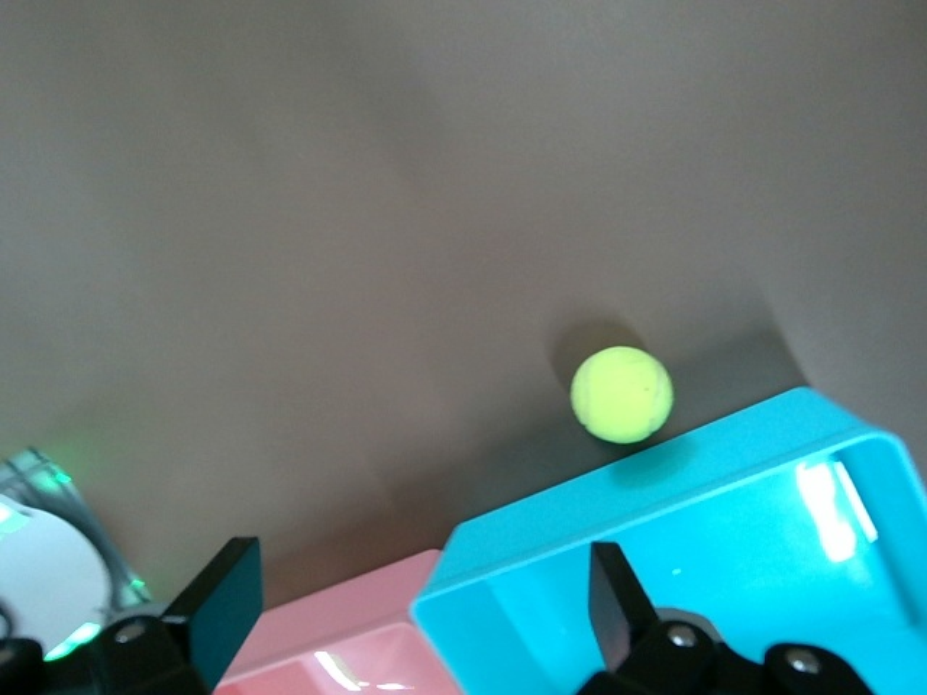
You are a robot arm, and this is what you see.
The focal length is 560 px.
If the blue bin at x=774, y=521 were pushed to the left in the image, would it end up nearer the photo's centre?
Answer:
Yes.
Which way should a virtual pan shift the view, left or right, so that the tennis ball at x=619, y=390 drifts toward the edge?
Answer:
Left.
Camera's-eye view: which sideways move, right or left, would risk hitting the tennis ball at x=619, y=390?
Answer:
Right.
Should a rope on the blue bin at x=774, y=521 be pulled leftwards to centre it in the frame?
Answer:
Yes.
